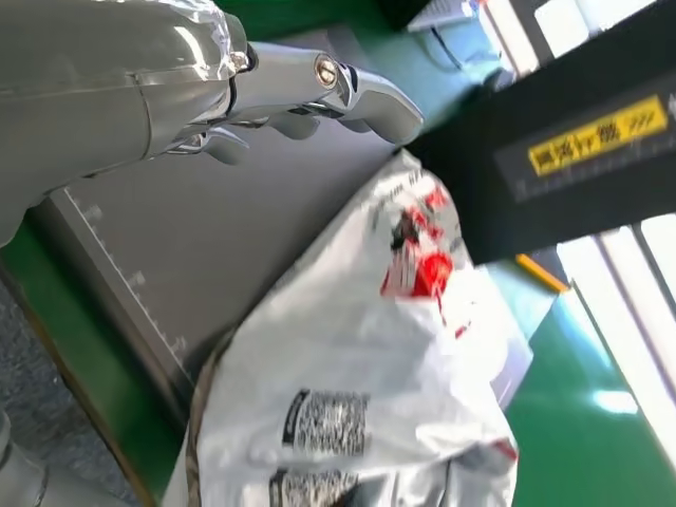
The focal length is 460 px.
range to the spot at (135, 377): 24.8 cm.
range to the spot at (511, 214): 38.5 cm.
range to the spot at (70, 278): 24.4 cm.
range to the spot at (283, 256): 31.2 cm.
range to the spot at (191, 238): 27.1 cm.
range to the spot at (544, 205): 36.6 cm.
